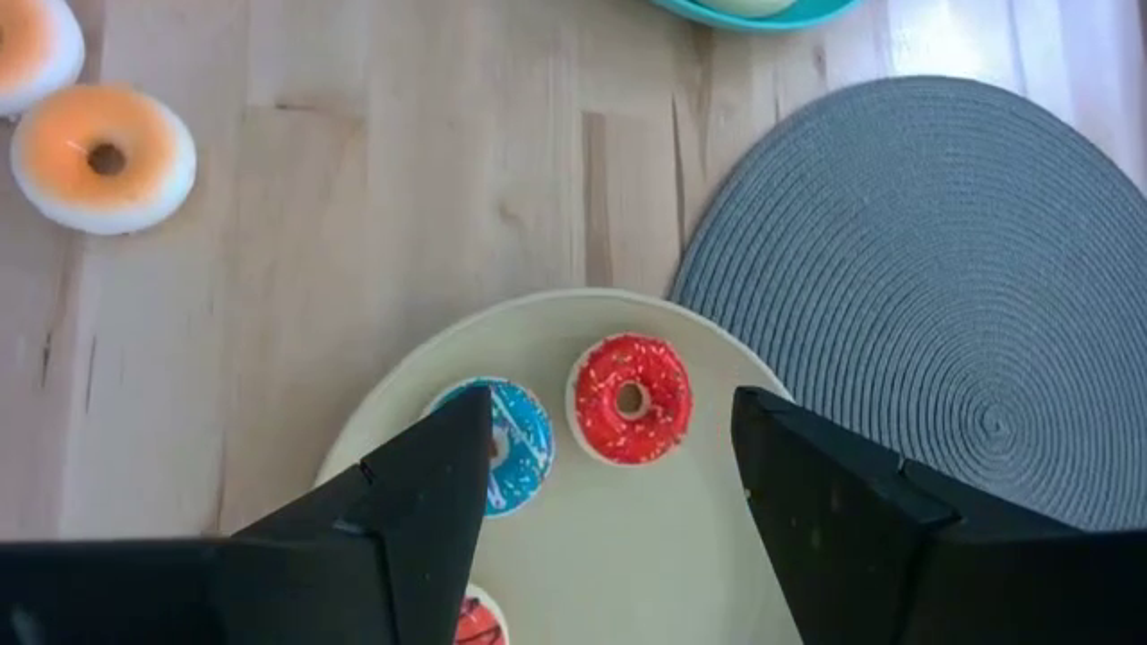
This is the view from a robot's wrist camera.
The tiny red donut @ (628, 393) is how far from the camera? approx. 22.8 cm
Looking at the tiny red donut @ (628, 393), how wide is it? approx. 4.8 cm
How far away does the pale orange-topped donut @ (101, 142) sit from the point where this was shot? approx. 18.7 cm
